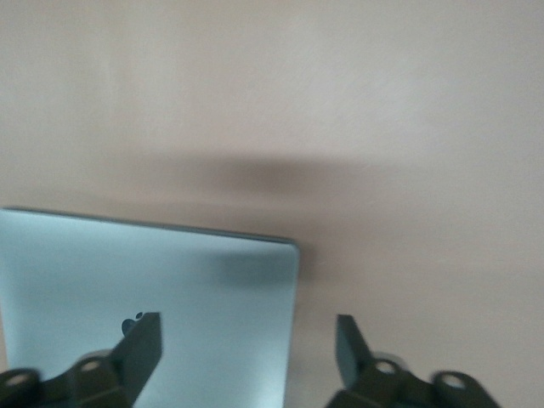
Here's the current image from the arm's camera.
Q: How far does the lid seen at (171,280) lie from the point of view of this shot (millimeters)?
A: Maybe 314mm.
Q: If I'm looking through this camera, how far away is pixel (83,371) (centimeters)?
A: The depth is 10.3cm.
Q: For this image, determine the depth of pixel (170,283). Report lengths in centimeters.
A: Close to 31.5cm.
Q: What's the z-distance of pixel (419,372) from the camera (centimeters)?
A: Pixel (419,372) sits about 31.3cm away.
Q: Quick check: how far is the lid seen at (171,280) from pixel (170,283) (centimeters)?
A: Around 0.3cm, point to point.
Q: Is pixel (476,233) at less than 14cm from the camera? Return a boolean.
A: false
